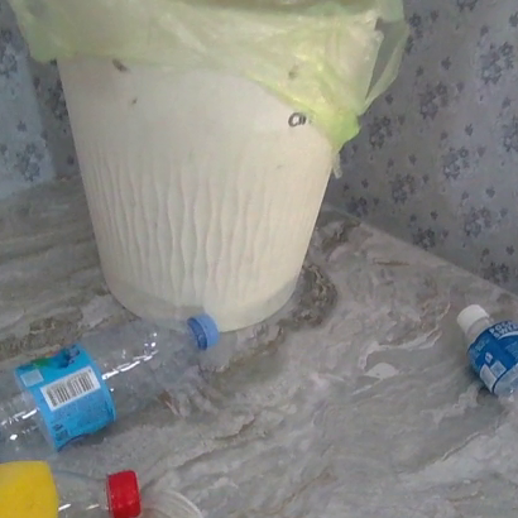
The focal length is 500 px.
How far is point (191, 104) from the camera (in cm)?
32.2
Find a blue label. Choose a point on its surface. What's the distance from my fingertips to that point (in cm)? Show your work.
Where the fingertips would meet: at (301, 490), depth ≈ 9.3 cm
Blue label: at (65, 384), depth ≈ 35.6 cm
Ahead = object depth - fingertip depth = 35.6 - 9.3 = 26.3 cm
Right of the fingertips ≈ -16.7 cm
Down from the fingertips ≈ 2.3 cm
Straight-line distance = √(ahead² + right² + down²) = √(26.3² + (-16.7)² + 2.3²) = 31.2 cm
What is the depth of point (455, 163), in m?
0.666
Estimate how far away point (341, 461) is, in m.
0.422
